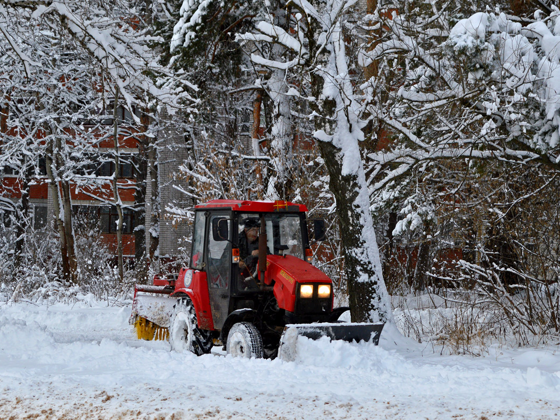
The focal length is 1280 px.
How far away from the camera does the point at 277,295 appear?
49.4 feet

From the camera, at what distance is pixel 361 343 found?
46.8ft

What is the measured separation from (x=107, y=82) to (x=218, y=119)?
1772 cm

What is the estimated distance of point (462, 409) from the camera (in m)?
10.2

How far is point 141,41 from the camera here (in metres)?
20.7

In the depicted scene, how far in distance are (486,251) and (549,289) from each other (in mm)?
1781

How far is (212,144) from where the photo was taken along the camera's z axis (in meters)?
30.1

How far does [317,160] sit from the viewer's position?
27.7 meters

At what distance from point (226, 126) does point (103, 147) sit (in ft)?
66.3

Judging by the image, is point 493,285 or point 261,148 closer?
point 493,285

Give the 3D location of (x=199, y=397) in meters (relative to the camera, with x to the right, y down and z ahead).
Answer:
(-0.69, 1.60, 10.99)

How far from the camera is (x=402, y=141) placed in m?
20.8

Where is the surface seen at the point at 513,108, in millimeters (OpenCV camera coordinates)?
(3010, -1299, 16505)

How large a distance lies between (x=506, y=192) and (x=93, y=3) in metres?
9.14

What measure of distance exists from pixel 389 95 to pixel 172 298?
5.27 m

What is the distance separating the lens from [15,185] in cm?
6599

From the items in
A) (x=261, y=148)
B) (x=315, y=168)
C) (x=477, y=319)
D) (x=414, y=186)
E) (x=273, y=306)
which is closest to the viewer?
(x=273, y=306)

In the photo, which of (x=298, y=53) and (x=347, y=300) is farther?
(x=347, y=300)

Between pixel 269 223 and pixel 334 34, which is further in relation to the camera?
pixel 334 34

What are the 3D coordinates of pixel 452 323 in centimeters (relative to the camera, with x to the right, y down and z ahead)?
(265, 175, 1977)

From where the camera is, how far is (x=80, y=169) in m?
44.7

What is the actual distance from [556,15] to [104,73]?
646cm

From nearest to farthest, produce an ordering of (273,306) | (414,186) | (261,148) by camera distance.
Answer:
(273,306)
(414,186)
(261,148)
